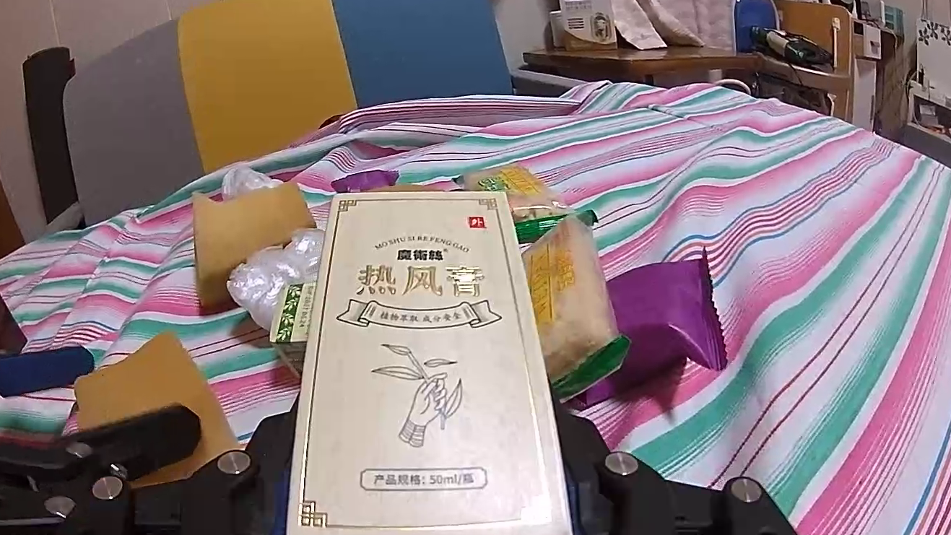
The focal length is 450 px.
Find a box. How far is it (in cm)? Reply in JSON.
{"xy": [425, 424], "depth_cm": 8.0}
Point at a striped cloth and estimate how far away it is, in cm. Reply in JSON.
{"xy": [766, 176], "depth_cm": 28.2}
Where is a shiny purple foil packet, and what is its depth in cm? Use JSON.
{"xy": [661, 303], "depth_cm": 13.5}
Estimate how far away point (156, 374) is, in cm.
14.4
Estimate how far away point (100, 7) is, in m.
0.883
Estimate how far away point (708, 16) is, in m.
1.164
